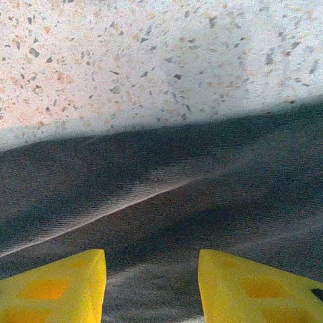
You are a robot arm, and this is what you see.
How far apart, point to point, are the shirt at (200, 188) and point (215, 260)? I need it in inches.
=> 1.7
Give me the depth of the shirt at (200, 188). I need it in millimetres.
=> 118
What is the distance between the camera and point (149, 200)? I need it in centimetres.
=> 12.3
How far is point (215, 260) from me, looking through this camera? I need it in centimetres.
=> 8.0
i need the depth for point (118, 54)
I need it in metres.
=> 0.109
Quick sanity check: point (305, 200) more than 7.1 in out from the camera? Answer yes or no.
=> No.
